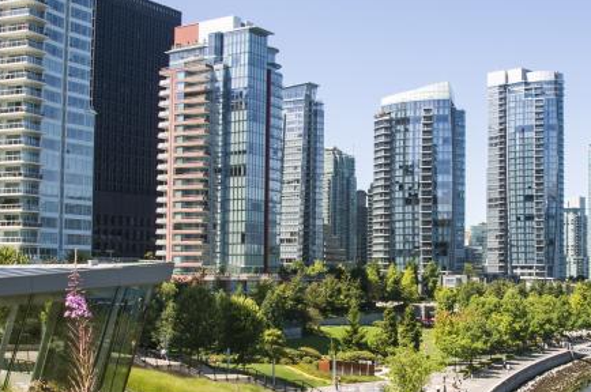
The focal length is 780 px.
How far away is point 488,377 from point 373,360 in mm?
11418

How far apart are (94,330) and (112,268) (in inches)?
60.6

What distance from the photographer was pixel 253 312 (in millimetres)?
63616

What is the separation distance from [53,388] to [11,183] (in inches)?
2731

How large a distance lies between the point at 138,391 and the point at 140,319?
9982 mm

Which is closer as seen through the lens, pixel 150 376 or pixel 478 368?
pixel 150 376

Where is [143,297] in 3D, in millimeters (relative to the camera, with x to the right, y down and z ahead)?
(-3940, 2682, 20889)

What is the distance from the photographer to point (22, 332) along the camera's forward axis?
17.8 meters

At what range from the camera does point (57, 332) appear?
1818 cm

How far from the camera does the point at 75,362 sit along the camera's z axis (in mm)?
17403

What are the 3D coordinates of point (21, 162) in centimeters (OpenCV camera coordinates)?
(-2727, -318, 8233)

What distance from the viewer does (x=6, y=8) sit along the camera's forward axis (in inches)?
3356

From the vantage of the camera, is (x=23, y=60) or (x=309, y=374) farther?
(x=23, y=60)

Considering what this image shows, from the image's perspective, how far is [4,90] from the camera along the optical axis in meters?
84.7

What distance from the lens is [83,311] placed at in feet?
39.1

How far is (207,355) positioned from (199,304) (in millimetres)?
5571

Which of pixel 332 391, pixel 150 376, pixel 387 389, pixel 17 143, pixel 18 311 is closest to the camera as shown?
pixel 18 311

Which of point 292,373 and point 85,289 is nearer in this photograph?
point 85,289

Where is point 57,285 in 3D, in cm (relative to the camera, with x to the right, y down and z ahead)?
(-515, 198, 1765)

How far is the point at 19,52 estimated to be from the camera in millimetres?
84198

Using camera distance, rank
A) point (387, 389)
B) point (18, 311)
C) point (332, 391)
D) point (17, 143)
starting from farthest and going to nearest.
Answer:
point (17, 143), point (332, 391), point (387, 389), point (18, 311)

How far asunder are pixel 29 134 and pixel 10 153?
269 cm

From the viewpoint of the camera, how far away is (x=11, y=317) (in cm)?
1758
